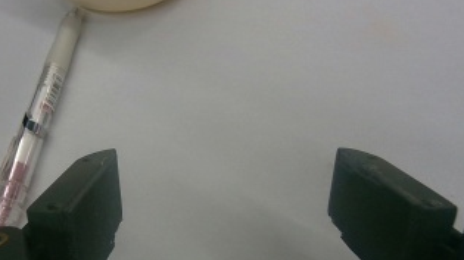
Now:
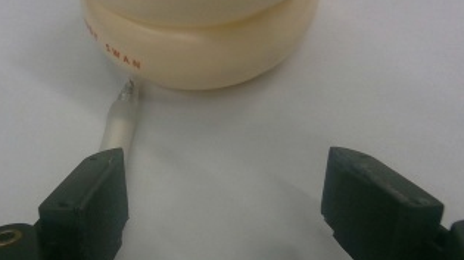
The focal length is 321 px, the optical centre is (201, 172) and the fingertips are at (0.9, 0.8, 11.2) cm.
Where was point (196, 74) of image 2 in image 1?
out of view
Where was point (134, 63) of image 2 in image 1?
out of view
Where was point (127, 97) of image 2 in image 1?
[73, 15]
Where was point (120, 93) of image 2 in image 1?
[67, 13]
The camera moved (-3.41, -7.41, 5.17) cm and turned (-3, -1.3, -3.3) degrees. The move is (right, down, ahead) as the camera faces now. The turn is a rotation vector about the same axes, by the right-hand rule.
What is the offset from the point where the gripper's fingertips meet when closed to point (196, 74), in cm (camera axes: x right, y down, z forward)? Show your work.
In image 1: out of view, so can't triangulate
Estimated depth ~ 12.1 cm
Right of the camera = (x - centre x) * depth / focal length = (196 - 201) * 12.1 / 321 = -0.2 cm
Down from the camera = (y - centre y) * depth / focal length = (74 - 172) * 12.1 / 321 = -3.7 cm
From the fingertips = (right, down, depth) - fingertips = (-0.2, -3.7, 12.1) - (0.9, 0.8, 11.2) = (-1.1, -4.5, 0.9) cm
If I closed now, would that point be between the fingertips? no
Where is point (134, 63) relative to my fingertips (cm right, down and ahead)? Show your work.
In image 1: out of view, so can't triangulate
Estimated depth ~ 12.3 cm
Right of the camera = (x - centre x) * depth / focal length = (134 - 201) * 12.3 / 321 = -2.6 cm
Down from the camera = (y - centre y) * depth / focal length = (63 - 172) * 12.3 / 321 = -4.2 cm
From the fingertips = (right, down, depth) - fingertips = (-2.6, -4.2, 12.3) - (0.9, 0.8, 11.2) = (-3.5, -5.0, 1.1) cm
If I closed now, would that point be between the fingertips? no
